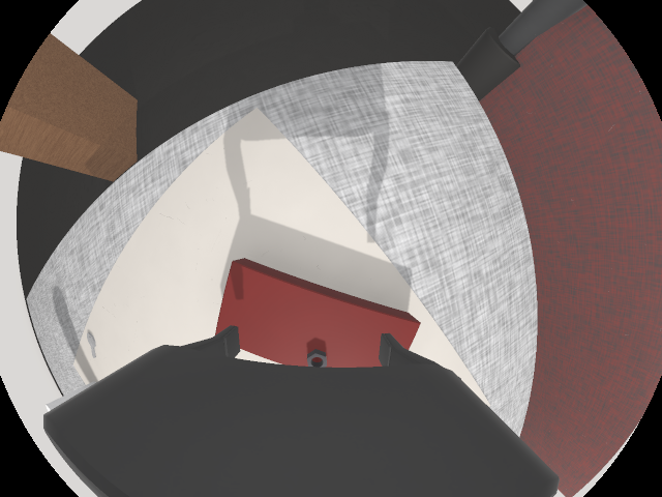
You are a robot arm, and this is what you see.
Seen from the camera, which is farther off, the box @ (306, 319) or point (154, 87)? point (154, 87)
What's the camera depth reading for the nut @ (317, 353) in mm? Roughly is fine. Just the number. 136
How far does the camera sit from point (514, 162) in mm? Roughly is fine. Just the number. 268
Distance of point (313, 353) from the lens in mm? Roughly is fine. Just the number. 137
